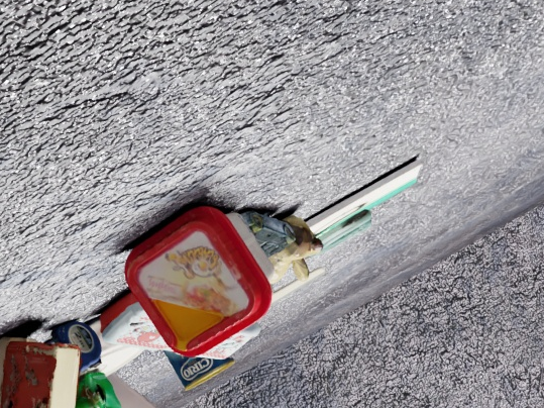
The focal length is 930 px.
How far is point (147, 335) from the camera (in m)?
1.061
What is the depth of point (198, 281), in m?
0.814
